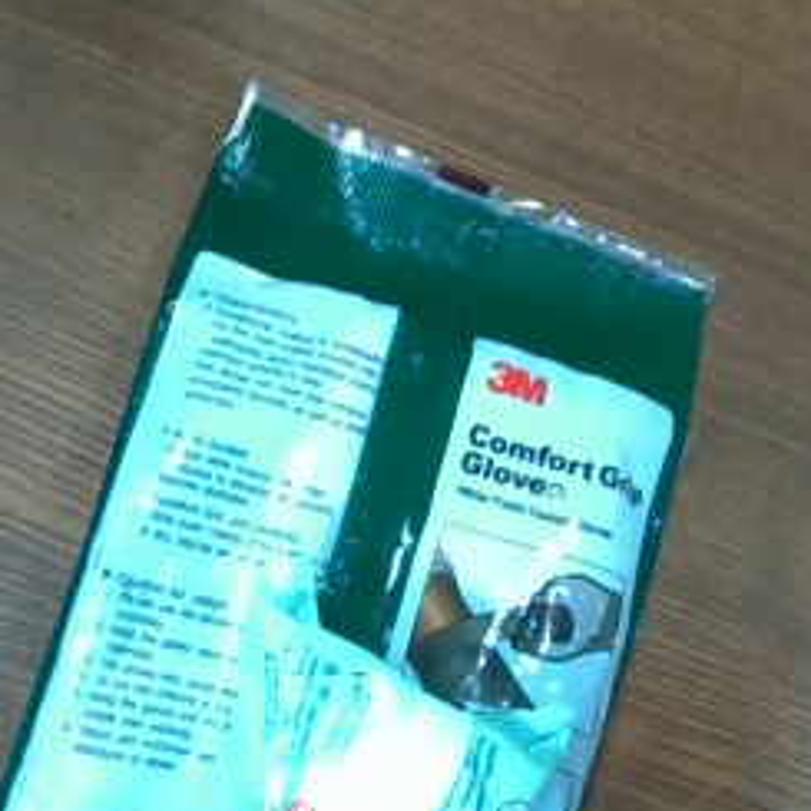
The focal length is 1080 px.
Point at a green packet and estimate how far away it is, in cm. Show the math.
Location: (349, 627)
Edge pixels: (100, 507), (616, 678)
Size in pixels = √((616 − 100)² + (678 − 507)²) = 544 px
Actual size ≈ 12.7 cm
Distance = focal length × actual size / size in pixels = 1080 × 12.7 / 544 = 25.2 cm
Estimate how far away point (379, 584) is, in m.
0.248
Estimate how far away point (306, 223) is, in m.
0.270
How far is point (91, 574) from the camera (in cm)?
23.4
